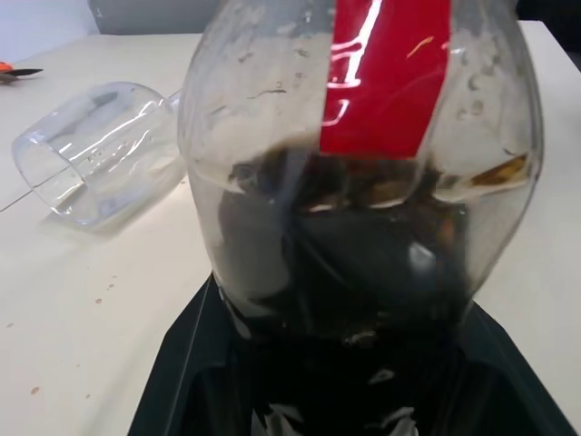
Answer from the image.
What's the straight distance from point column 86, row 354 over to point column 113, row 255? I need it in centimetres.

It comes to 6.8 cm.

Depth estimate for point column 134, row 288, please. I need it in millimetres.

The camera is 192 mm from point column 134, row 288.

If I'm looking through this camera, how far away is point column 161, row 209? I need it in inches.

Roughly 9.7 in from the viewpoint.

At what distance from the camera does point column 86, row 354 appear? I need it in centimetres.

Somewhere near 16.2 cm.

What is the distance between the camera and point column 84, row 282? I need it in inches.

Around 7.8 in.

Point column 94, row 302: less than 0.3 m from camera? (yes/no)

Yes.

